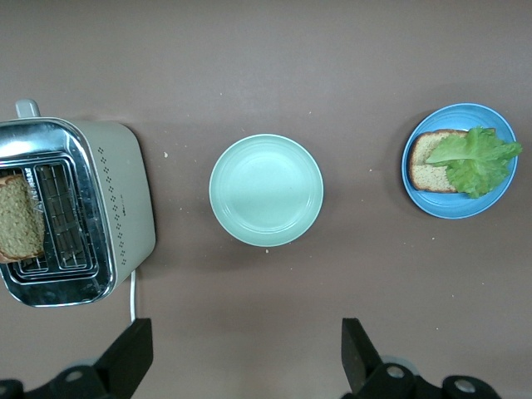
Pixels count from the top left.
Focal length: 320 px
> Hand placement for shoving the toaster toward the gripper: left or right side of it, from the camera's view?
Left.
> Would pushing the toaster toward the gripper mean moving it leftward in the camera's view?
No.
